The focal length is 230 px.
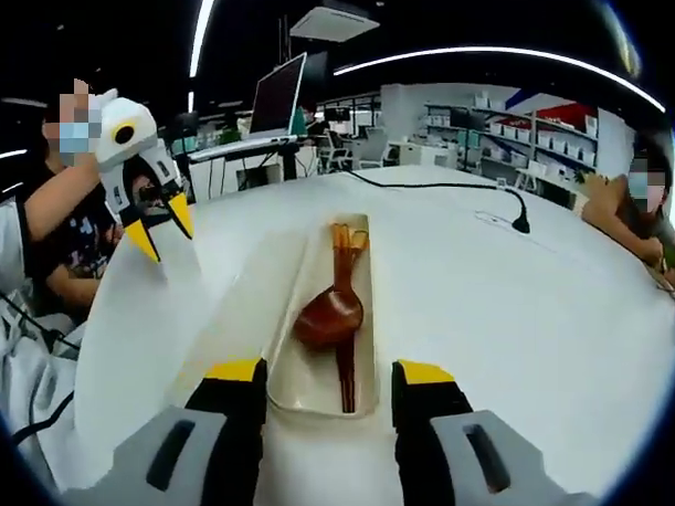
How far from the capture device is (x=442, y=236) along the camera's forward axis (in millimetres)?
286

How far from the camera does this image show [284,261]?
23.7cm

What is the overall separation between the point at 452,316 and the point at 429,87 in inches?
236.26

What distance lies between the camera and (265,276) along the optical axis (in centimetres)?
21.3

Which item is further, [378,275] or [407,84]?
[407,84]

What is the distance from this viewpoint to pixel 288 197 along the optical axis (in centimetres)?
45.6

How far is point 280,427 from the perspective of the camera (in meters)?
0.092

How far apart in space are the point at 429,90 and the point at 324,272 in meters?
5.967

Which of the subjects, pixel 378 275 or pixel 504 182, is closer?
pixel 378 275

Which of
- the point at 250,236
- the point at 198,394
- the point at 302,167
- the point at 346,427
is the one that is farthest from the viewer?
the point at 302,167

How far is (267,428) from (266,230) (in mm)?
258

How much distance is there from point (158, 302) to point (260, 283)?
0.108m

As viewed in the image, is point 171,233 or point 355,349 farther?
point 171,233

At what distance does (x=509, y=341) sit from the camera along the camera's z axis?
0.130m

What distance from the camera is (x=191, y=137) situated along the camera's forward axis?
3015 mm

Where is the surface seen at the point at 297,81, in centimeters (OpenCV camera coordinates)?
(-9.5, -42.7, 45.7)

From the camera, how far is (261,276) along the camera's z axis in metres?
0.213

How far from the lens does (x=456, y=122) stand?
2960 millimetres

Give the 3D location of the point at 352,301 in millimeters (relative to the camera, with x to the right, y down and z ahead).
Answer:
(10, 31, 149)

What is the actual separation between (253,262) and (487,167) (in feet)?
16.716

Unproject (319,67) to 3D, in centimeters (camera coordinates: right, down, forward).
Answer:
(-11.9, -138.6, 133.6)

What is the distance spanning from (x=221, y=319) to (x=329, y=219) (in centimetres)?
21.4

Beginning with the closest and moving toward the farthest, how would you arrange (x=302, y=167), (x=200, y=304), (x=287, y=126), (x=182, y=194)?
(x=200, y=304)
(x=182, y=194)
(x=287, y=126)
(x=302, y=167)
